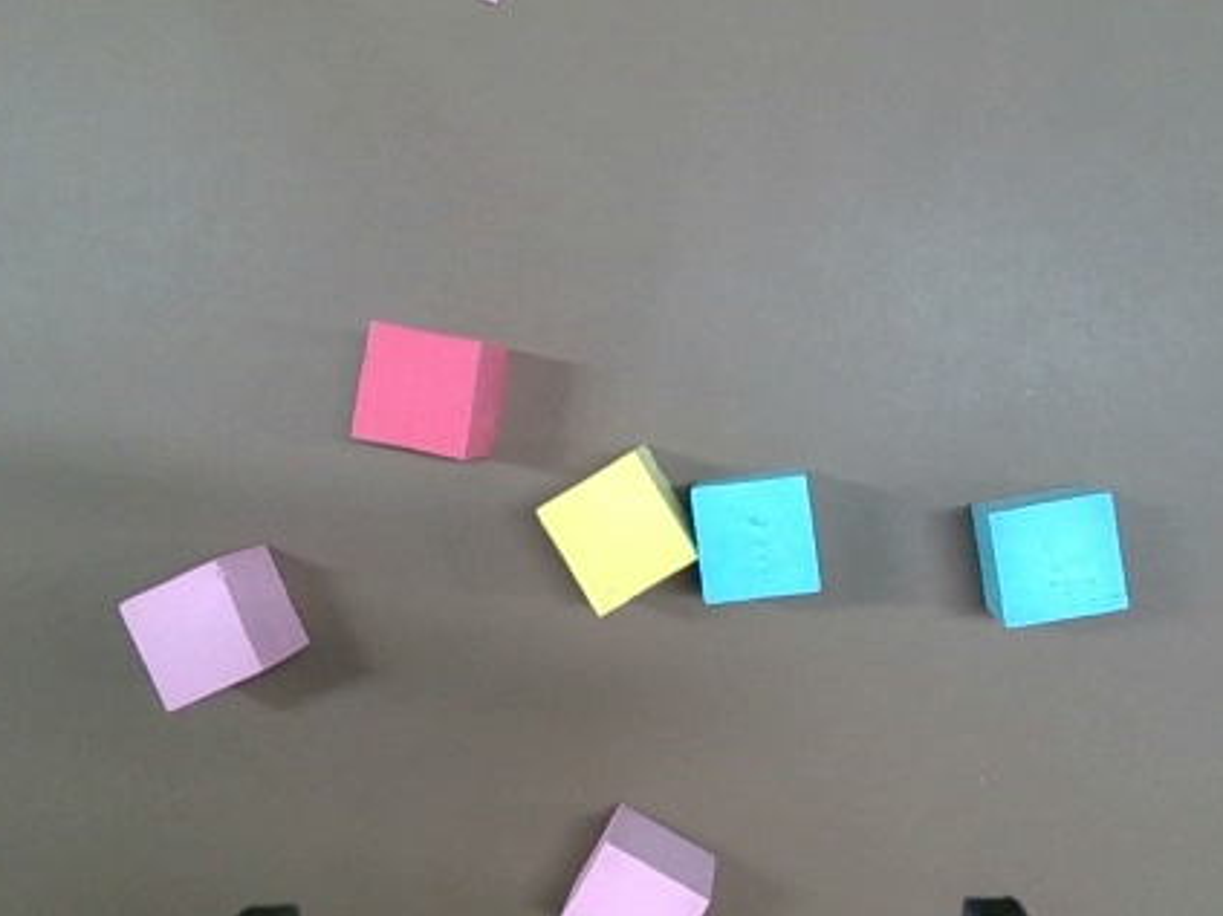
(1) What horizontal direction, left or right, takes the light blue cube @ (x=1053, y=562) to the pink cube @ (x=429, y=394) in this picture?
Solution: left
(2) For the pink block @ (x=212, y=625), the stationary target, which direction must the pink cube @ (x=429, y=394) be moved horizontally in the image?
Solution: left
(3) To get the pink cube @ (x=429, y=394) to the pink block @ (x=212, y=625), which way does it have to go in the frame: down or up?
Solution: down
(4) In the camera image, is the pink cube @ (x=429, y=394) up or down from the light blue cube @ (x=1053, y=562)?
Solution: up
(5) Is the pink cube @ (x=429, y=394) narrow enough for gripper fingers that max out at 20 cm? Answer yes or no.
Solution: yes
